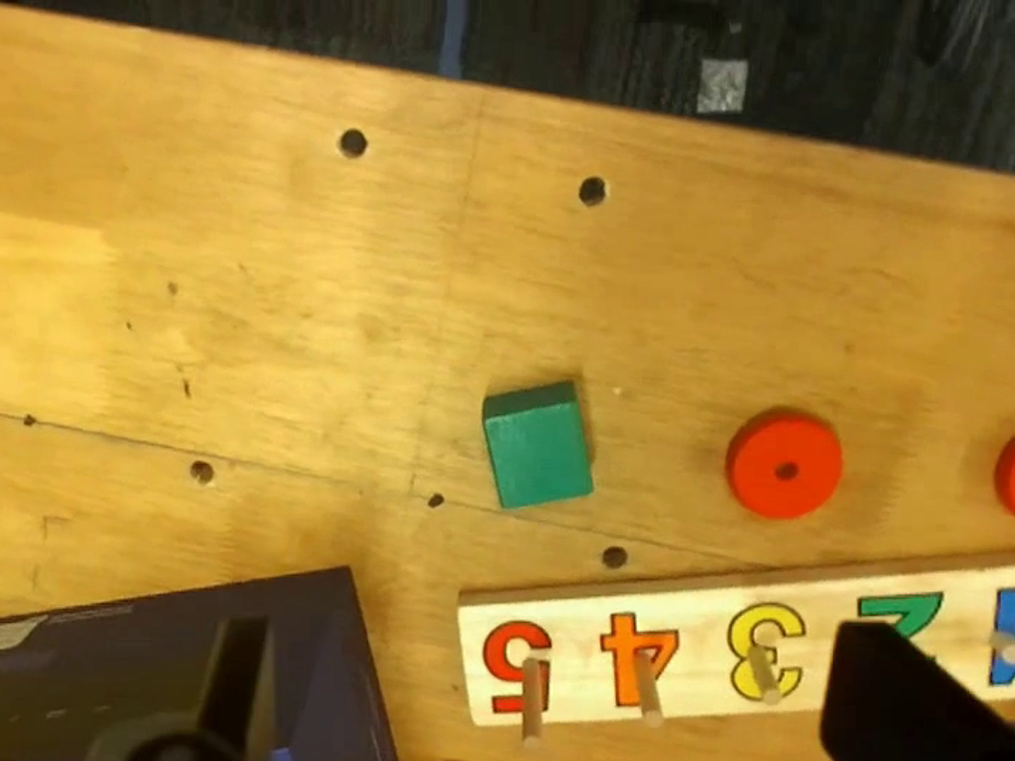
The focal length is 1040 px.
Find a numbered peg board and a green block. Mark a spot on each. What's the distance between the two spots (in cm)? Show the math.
Numbered peg board: at (953, 602), depth ≈ 36.3 cm
Green block: at (529, 417), depth ≈ 34.6 cm
Gap in the image plane ≈ 16.3 cm
Depth gap = 36.3 - 34.6 = 1.7 cm
Straight-line distance = sqrt(gap in the image plane^2 + depth gap^2) = sqrt(16.3^2 + 1.7^2) = 16.4 cm
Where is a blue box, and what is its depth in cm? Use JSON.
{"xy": [54, 680], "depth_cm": 37.1}
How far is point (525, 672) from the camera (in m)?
0.394
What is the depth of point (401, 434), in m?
0.381
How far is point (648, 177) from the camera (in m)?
0.333
